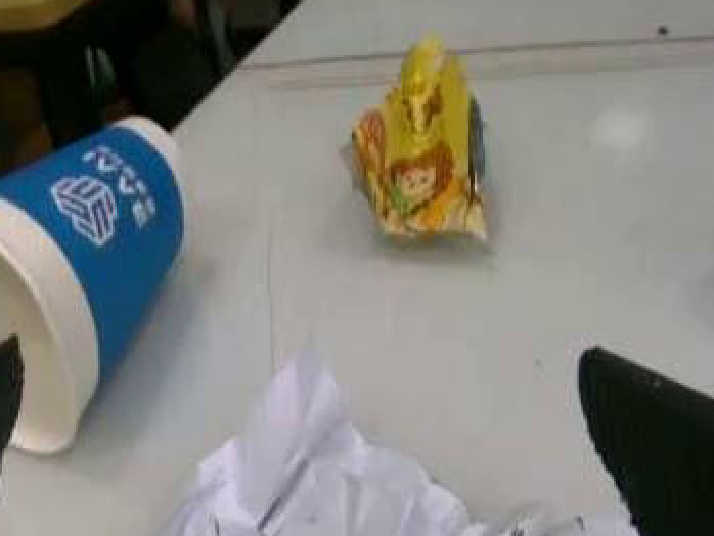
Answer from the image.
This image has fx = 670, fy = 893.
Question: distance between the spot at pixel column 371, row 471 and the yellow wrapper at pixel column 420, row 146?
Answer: 5.9 inches

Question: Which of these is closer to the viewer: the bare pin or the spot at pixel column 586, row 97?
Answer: No bare pin in this image

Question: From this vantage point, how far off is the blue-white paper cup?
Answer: 8.7 inches

